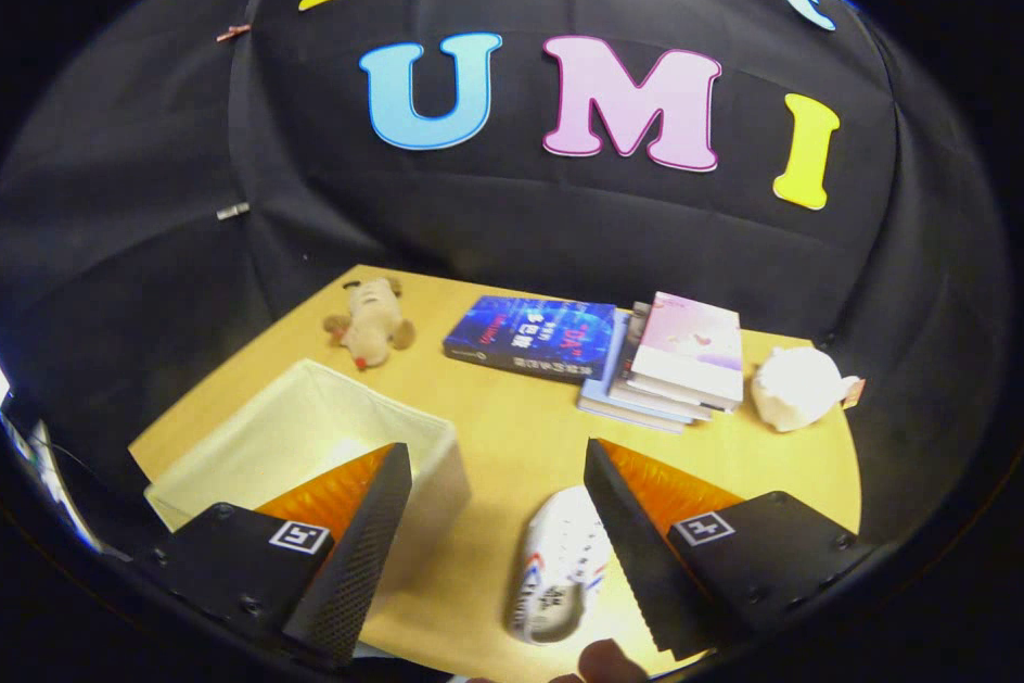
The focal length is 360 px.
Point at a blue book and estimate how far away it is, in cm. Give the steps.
Position in the image: (530, 336)
Edge pixels: (450, 333), (612, 346)
Span in the image = √((612 - 450)² + (346 - 333)²) = 163 px
Real span ≈ 25.6 cm
Depth = focal length × real span / span in the image = 360 × 25.6 / 163 = 56.5 cm
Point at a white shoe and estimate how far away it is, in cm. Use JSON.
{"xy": [560, 564], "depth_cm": 24.3}
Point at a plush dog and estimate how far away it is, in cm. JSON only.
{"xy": [370, 323], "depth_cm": 58.2}
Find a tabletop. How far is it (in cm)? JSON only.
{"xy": [511, 422], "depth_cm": 45.5}
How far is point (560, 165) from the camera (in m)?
0.67
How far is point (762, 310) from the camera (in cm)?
70.8
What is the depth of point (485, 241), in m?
0.81
